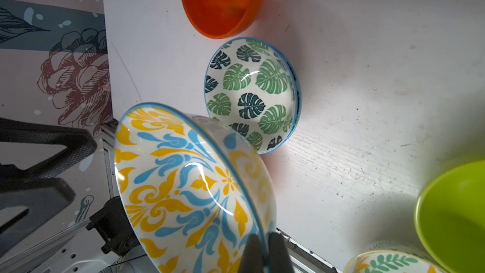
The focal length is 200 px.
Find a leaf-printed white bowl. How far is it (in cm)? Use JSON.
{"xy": [252, 94], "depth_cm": 24.6}
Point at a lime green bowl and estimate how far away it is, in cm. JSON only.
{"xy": [484, 208], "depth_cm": 19.2}
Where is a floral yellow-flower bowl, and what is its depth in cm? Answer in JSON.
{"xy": [194, 182], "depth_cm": 15.2}
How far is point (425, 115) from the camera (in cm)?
20.4
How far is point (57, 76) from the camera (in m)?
0.45
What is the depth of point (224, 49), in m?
0.22
